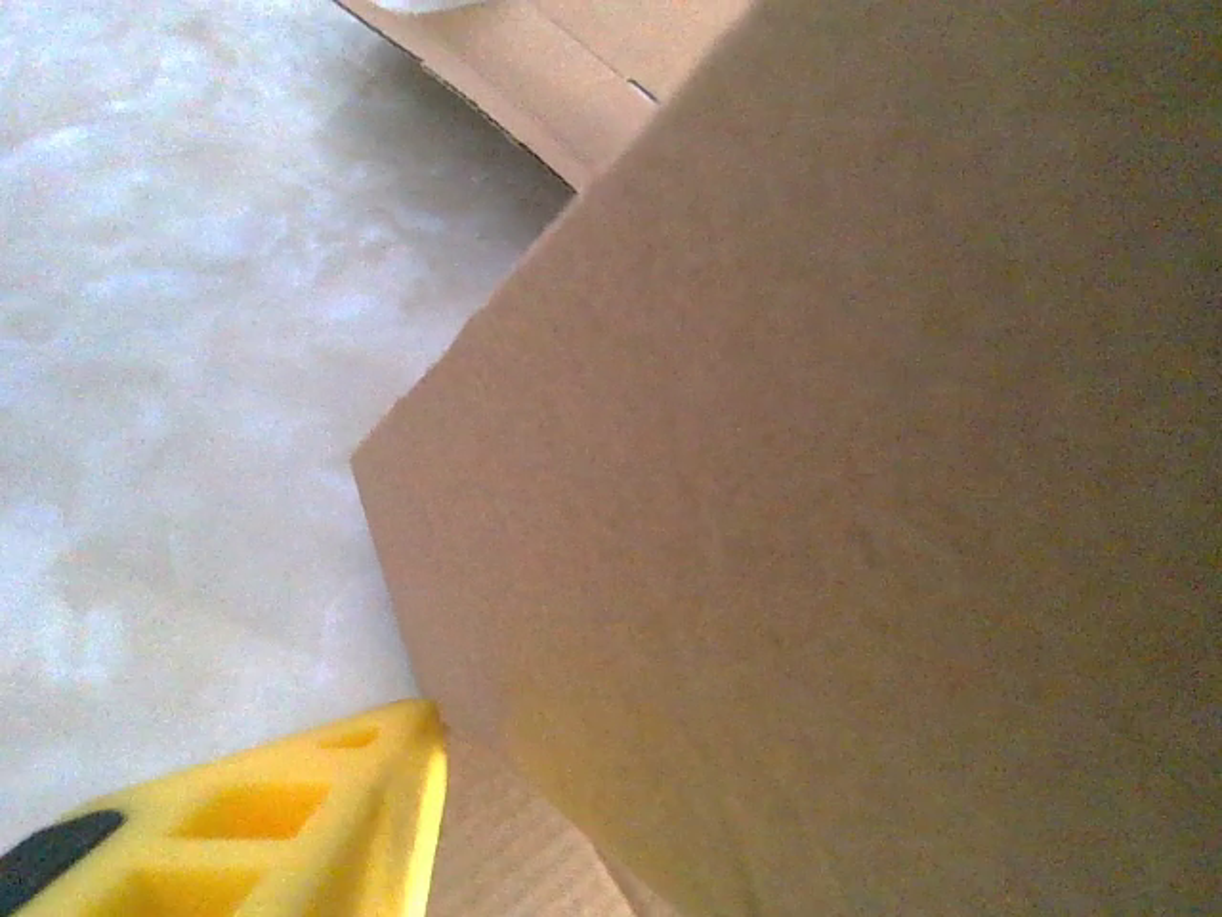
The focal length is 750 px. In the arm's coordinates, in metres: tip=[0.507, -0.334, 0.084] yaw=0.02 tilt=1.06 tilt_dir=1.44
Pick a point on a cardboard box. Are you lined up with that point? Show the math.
Cardboard box: pixel (569, 75)
Where the gripper would land, going straight down: (520, 813)
Offset right in the image ≈ 0.000 m
Offset up in the image ≈ 0.236 m
Image right, in the arm's axes = (cos(yaw), sin(yaw)) = (cos(0.02), sin(0.02)) = (1.000, 0.020)
Image up, in the arm's axes = (-sin(yaw), cos(yaw)) = (-0.020, 1.000)
Move = offset right * image right + offset up * image up = 0.000 * (1.000, 0.020) + 0.236 * (-0.020, 1.000) = (-0.005, 0.236) m
New position = tip + move = (0.507, -0.334) + (-0.005, 0.236) = (0.502, -0.098) m
Distance to move = sqrt((-0.005)^2 + 0.236^2) = 0.236 m
Lined up (within 0.02 m)? 0.236 >= 0.02, so no
